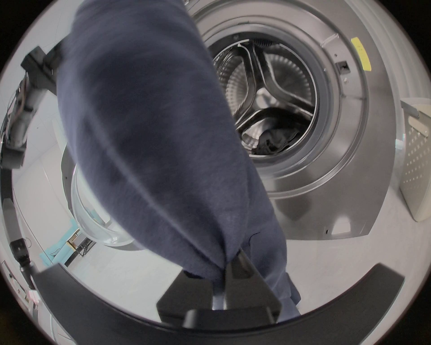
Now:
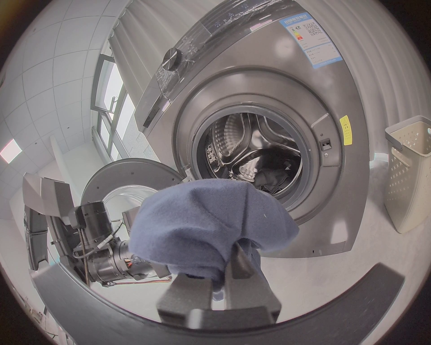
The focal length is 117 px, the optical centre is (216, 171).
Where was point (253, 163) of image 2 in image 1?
[257, 127]
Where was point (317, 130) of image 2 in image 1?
[330, 50]
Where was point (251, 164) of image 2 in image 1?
[255, 129]
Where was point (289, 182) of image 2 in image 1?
[301, 134]
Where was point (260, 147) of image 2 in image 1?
[265, 106]
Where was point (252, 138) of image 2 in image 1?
[256, 97]
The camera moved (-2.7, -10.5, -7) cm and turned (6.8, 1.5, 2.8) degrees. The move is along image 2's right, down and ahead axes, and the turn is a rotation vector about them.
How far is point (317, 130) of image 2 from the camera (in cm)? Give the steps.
Match in image 1: (330, 50)
Lens distortion: too large to triangulate
Depth: about 17.0 cm
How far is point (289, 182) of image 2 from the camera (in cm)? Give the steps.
Match in image 1: (301, 134)
Lens distortion: too large to triangulate
Depth: about 34.8 cm
